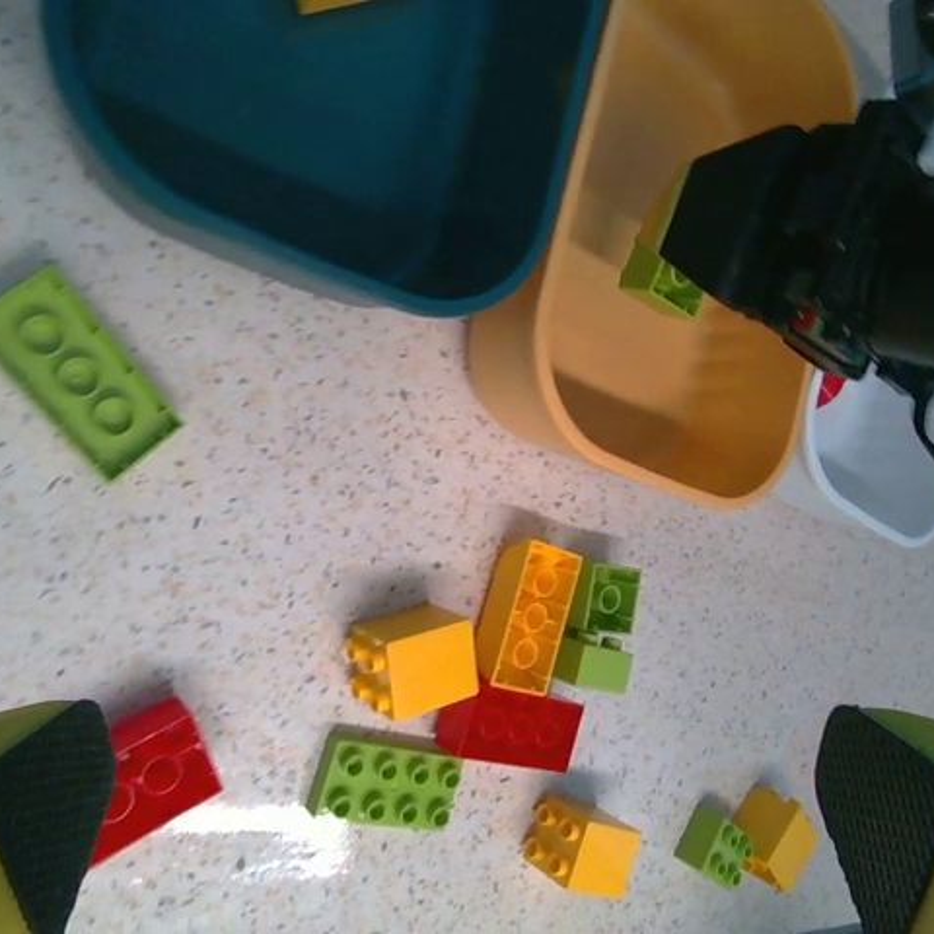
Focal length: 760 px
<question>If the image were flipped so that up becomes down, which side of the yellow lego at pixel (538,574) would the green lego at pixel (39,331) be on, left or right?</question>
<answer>left</answer>
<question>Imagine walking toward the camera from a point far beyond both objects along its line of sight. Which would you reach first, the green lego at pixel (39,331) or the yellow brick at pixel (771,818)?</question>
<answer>the yellow brick</answer>
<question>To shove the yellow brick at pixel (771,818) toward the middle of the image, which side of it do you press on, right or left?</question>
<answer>right</answer>
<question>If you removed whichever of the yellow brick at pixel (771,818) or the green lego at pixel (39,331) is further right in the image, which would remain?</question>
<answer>the green lego</answer>
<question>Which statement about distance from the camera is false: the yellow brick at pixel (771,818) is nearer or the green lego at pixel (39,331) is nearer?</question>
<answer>the yellow brick is nearer</answer>
